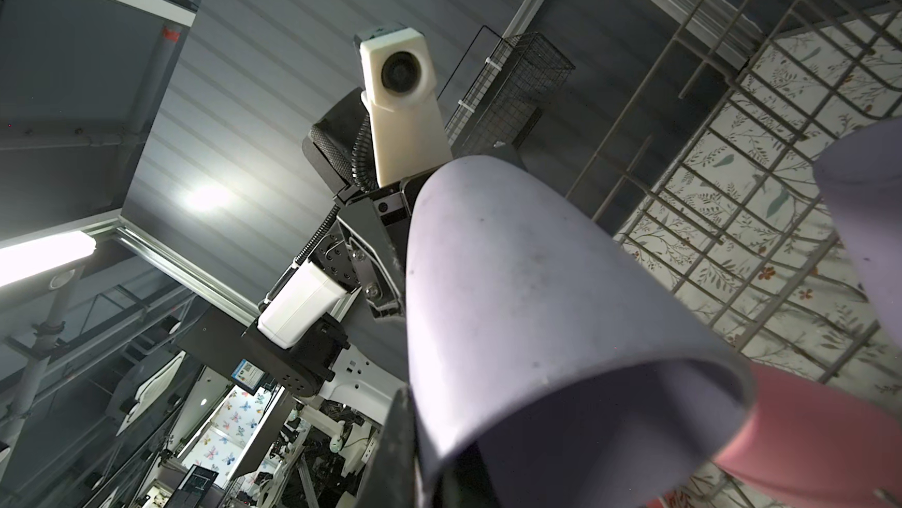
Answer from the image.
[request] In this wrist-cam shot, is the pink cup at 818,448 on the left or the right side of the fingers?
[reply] Right.
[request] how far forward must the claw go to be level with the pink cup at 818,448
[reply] 0.059 m.
